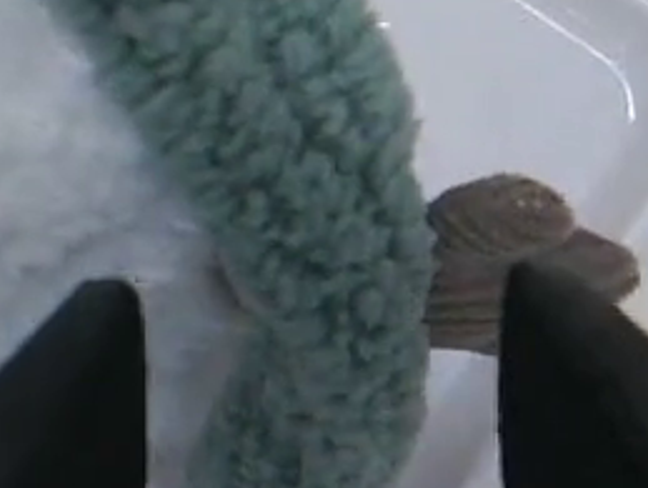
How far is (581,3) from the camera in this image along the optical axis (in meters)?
0.307

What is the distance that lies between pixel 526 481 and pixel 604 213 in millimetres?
205

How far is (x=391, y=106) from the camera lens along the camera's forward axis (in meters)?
0.144

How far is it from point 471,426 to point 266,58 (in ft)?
0.637

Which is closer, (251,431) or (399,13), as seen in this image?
(251,431)

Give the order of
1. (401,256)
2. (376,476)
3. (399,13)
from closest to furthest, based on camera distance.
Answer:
(401,256), (376,476), (399,13)

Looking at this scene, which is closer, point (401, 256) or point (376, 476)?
point (401, 256)

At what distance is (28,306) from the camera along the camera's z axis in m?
0.147

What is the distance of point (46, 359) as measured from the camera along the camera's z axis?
9.8 centimetres

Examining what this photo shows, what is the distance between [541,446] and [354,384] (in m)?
0.051

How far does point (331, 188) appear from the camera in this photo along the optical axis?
14.1 cm

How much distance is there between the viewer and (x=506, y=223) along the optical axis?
0.170m

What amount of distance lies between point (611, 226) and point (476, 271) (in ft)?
0.486

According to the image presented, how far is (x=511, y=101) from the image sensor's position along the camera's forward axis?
12.12 inches

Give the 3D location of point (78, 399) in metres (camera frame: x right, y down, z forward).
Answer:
(-0.018, 0.011, 0.092)

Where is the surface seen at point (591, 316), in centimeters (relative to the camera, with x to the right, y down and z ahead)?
(2.2, 0.6, 10.6)

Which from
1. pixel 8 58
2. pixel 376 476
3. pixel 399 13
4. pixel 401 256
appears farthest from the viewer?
pixel 399 13

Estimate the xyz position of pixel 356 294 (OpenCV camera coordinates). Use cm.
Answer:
(0.4, 0.6, 14.9)

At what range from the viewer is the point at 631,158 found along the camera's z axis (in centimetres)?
30.9

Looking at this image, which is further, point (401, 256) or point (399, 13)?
point (399, 13)

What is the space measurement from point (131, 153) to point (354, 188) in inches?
1.02

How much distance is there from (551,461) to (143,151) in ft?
0.187

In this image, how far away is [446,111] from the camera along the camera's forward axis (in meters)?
0.307
